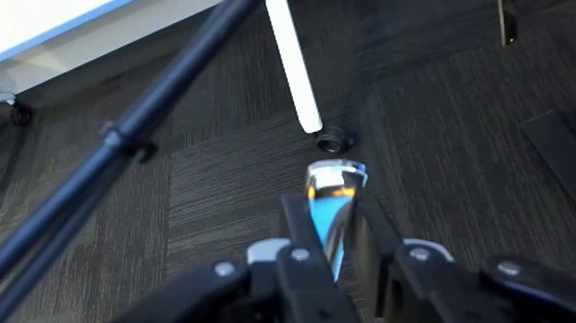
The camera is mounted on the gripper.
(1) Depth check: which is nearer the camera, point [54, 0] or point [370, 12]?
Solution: point [54, 0]
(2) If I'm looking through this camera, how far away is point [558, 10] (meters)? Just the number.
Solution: 1.32
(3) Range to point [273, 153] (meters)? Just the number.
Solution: 1.41
